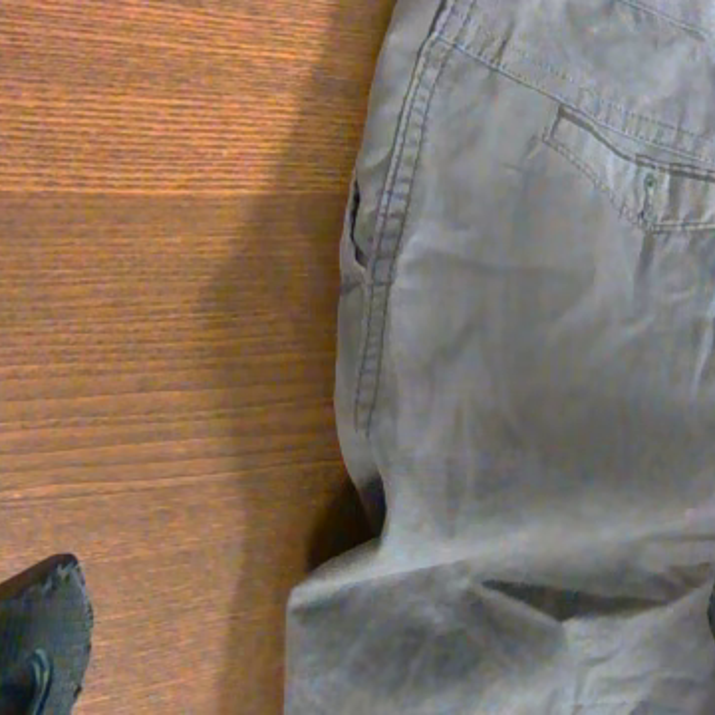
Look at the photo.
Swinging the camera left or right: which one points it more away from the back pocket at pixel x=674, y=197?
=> Left.
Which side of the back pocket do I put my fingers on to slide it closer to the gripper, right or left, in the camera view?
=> Right.
